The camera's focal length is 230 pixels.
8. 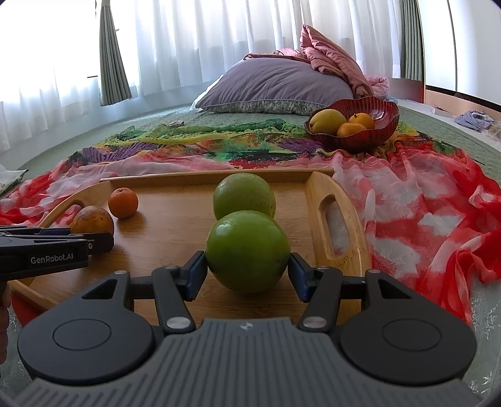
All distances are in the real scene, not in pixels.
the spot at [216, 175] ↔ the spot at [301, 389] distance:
29.7 centimeters.
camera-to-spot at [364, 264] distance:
13.6 centimeters.
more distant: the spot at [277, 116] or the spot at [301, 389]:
The spot at [277, 116].
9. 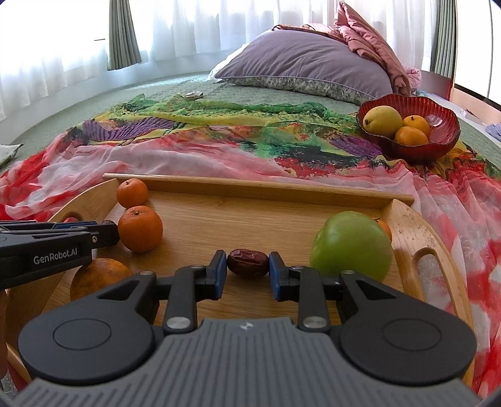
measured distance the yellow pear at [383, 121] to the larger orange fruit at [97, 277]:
43.6 centimeters.
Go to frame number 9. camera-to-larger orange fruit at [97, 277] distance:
11.2 centimeters.
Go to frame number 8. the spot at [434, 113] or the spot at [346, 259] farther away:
The spot at [434, 113].
